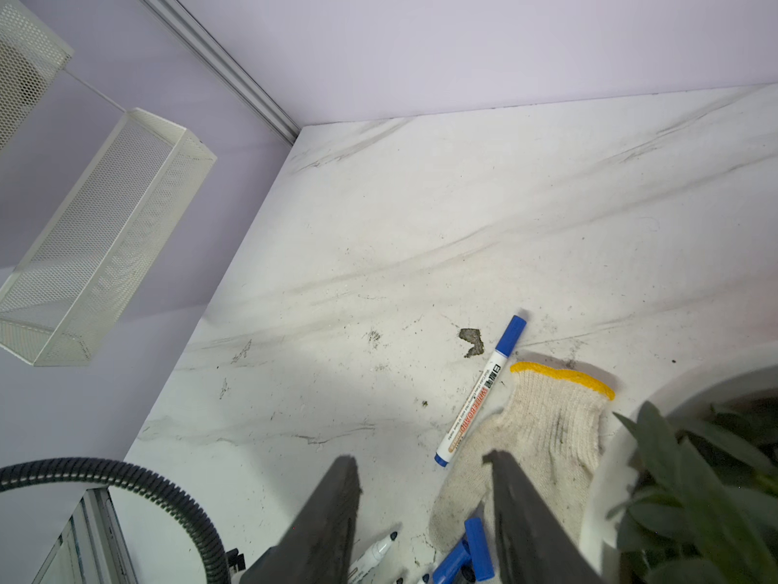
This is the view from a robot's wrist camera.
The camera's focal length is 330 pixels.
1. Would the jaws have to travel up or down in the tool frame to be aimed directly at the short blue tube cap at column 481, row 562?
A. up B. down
B
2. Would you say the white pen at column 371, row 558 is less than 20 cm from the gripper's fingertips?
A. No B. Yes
A
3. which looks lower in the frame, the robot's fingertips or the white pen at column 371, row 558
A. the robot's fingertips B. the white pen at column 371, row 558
B
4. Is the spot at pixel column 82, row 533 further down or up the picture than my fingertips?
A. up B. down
B
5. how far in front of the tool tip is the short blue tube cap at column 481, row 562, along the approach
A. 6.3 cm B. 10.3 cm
A
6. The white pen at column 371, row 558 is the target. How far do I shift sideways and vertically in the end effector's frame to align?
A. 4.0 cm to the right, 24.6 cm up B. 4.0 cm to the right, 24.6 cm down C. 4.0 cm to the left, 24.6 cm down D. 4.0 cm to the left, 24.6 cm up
C
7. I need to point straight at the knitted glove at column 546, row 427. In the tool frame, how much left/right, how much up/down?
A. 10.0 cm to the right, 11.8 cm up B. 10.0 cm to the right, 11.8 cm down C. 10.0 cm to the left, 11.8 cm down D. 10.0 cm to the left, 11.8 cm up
B
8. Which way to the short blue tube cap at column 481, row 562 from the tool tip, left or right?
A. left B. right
B
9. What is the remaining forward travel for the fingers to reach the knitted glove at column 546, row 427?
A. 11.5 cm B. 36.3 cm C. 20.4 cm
A
